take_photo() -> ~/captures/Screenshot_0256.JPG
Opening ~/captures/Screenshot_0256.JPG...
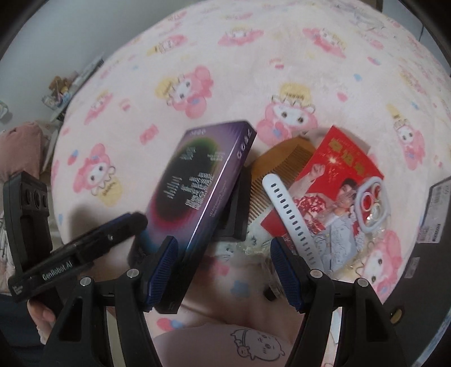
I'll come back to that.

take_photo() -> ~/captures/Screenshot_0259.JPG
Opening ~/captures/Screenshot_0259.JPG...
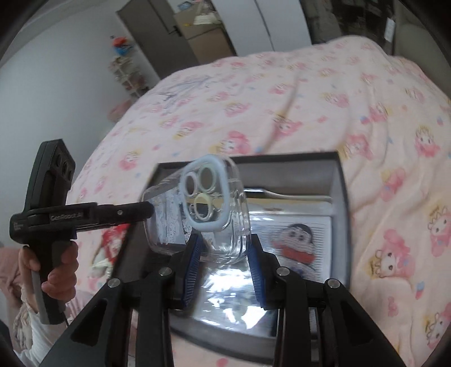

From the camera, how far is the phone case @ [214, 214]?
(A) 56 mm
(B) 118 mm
B
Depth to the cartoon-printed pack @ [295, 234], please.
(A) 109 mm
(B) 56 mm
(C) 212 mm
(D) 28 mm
C
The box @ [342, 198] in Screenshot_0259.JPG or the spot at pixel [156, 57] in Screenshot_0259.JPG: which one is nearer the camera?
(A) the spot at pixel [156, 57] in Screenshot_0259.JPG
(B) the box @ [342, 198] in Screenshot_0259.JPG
B
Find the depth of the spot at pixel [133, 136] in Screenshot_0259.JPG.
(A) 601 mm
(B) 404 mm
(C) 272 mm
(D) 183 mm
A
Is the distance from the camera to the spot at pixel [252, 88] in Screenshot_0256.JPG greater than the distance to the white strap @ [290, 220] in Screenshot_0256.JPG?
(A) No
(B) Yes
B
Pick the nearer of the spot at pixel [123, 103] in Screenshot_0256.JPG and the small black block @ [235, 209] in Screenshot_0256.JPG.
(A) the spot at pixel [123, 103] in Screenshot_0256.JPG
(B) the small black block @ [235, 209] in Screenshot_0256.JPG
B
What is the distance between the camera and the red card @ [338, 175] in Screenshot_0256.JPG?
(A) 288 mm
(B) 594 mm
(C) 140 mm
C
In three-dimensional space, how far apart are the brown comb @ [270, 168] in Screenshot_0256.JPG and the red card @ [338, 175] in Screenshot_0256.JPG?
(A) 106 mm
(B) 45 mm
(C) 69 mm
C
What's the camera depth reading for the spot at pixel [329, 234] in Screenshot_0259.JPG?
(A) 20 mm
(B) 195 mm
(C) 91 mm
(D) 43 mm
B
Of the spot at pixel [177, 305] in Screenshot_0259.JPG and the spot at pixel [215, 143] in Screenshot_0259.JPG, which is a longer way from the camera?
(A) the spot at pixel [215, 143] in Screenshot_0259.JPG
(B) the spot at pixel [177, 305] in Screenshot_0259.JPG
A
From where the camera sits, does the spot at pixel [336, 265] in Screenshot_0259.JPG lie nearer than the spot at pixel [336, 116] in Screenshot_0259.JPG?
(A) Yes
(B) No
A
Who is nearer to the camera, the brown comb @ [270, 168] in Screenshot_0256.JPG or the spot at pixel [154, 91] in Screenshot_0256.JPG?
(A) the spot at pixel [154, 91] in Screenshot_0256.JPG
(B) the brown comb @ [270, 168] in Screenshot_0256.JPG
B
